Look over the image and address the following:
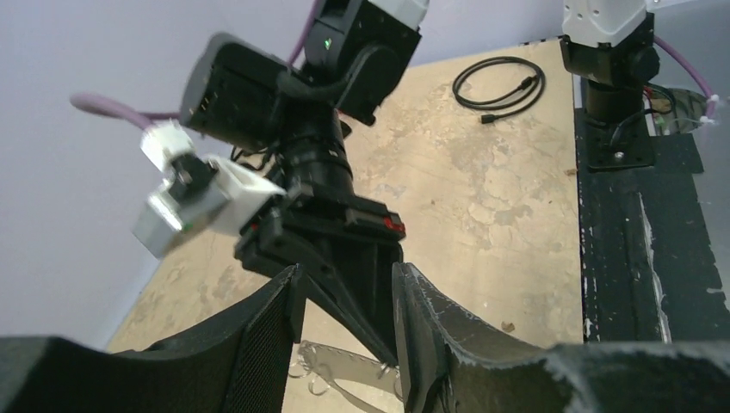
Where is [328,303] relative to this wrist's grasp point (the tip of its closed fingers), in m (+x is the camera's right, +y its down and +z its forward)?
(-0.019, 0.036, 0.090)

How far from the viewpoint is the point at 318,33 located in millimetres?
266

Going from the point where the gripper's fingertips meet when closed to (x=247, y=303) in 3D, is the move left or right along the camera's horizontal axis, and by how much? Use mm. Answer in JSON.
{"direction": "left", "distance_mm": 25}

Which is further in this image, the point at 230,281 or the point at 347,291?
the point at 230,281

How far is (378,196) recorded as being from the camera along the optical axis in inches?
23.37

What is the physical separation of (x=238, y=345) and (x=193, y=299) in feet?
2.009

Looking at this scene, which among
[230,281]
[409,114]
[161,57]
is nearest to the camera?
[230,281]

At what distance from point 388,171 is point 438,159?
85 mm

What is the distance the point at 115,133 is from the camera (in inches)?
26.52

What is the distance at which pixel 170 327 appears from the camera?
0.590 meters

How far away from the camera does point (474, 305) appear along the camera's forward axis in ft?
1.391

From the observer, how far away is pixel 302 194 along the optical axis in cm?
21.6

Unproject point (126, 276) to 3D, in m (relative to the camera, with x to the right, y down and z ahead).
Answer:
(-0.459, 0.125, 0.687)

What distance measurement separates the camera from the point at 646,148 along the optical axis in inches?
17.71

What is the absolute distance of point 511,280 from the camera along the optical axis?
42.7 centimetres

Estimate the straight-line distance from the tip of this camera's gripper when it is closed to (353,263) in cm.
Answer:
9.7

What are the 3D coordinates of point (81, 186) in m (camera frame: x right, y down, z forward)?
(-0.494, -0.040, 0.623)

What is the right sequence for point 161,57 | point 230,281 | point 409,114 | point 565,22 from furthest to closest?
1. point 161,57
2. point 409,114
3. point 230,281
4. point 565,22

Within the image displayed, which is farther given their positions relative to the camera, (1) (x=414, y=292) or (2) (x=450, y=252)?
(2) (x=450, y=252)

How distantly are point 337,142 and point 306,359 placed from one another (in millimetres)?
295

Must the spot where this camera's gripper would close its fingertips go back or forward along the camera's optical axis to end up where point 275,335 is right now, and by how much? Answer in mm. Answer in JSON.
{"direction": "back", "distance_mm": 50}

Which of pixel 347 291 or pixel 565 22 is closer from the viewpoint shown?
pixel 347 291

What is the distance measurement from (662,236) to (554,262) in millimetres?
109

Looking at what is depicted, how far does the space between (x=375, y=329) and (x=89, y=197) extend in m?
0.641

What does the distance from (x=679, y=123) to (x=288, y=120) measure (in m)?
0.487

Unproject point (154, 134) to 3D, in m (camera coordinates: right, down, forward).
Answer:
(-0.108, -0.038, 0.183)

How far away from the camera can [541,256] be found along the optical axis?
1.410ft
